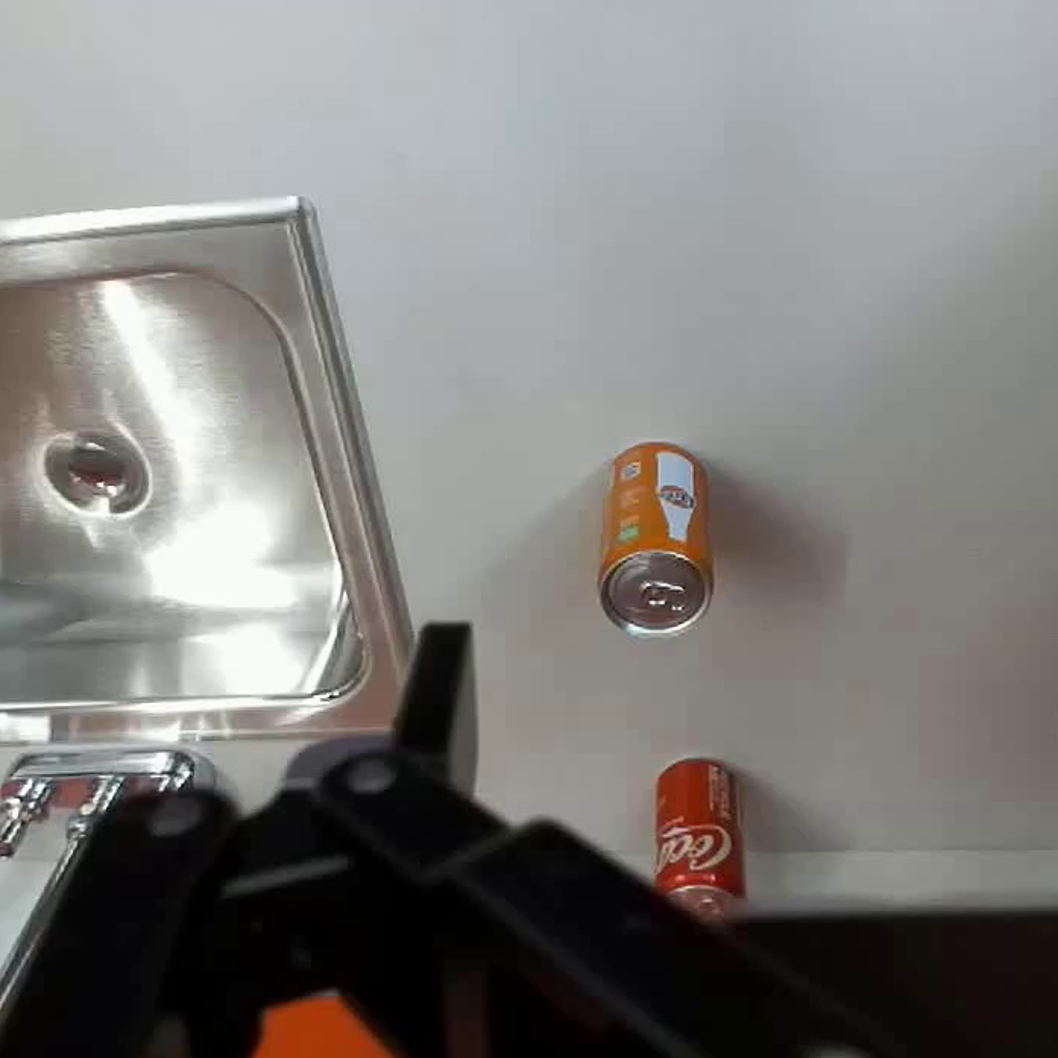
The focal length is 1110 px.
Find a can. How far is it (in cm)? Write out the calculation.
Pixel: (658, 574)
Edge pixels: (601, 538), (708, 538)
Size in the image = 708 − 601 = 107 px
Actual size ≈ 5.2 cm
Depth = focal length × actual size ÷ size in the image = 1110 × 5.2 ÷ 107 = 53.9 cm
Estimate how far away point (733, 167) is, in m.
0.513
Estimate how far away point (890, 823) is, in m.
0.755
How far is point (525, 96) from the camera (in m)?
0.504
